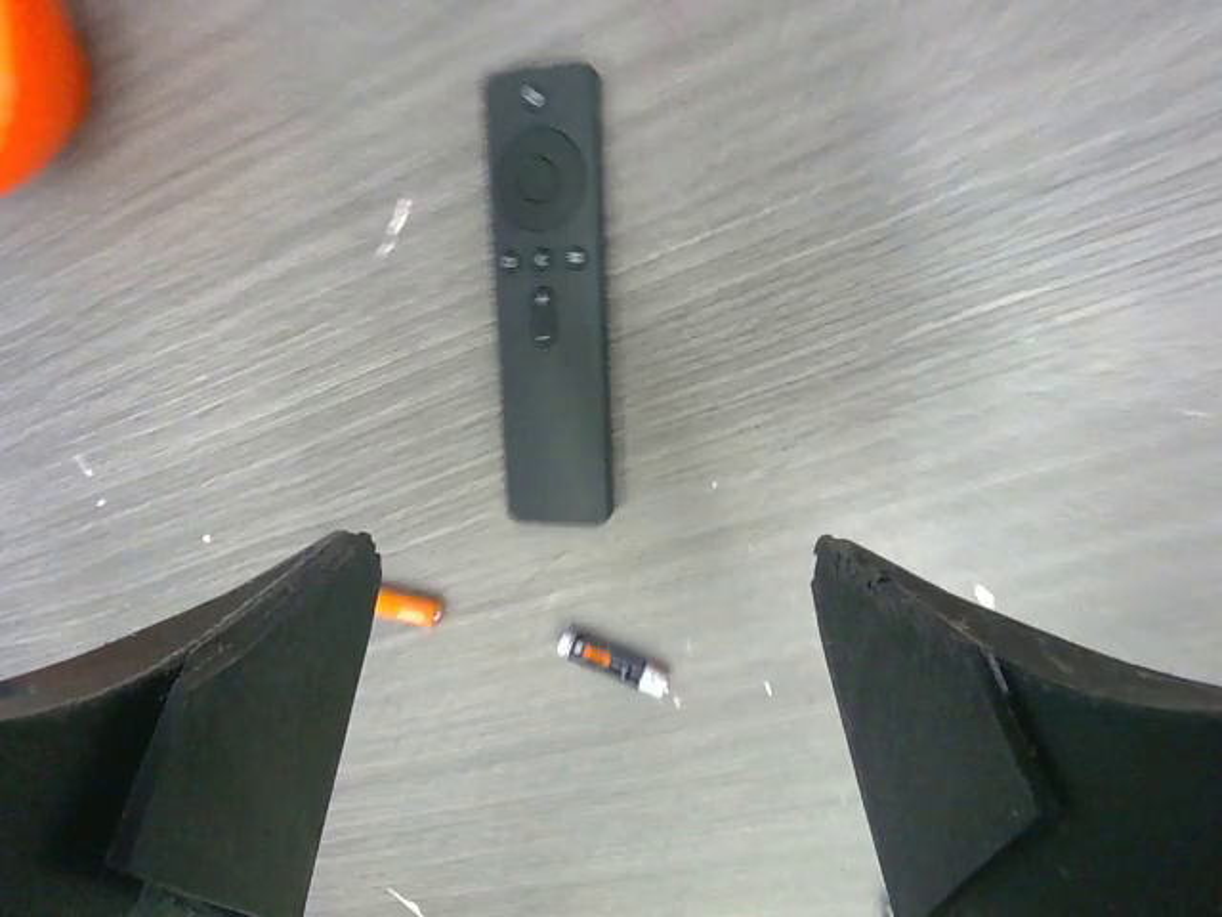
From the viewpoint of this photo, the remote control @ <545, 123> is 9.1 inches away.
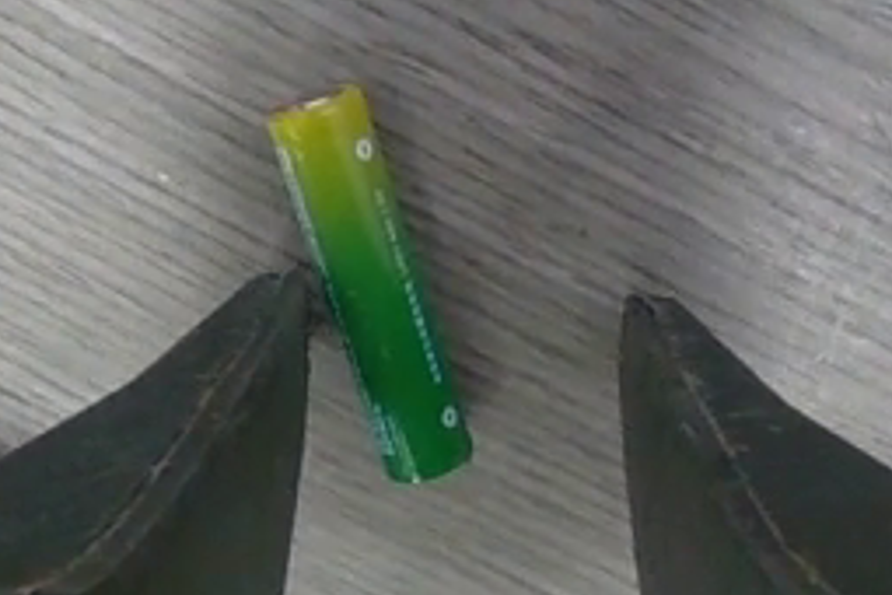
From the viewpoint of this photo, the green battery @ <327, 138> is 5.5 inches away.
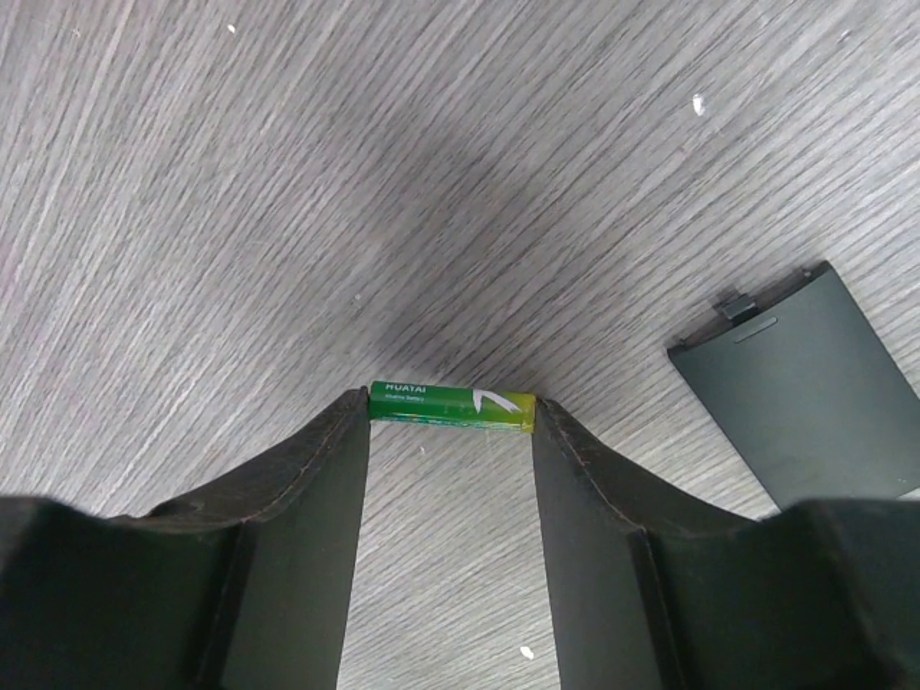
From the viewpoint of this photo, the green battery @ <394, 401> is 5.6 inches away.
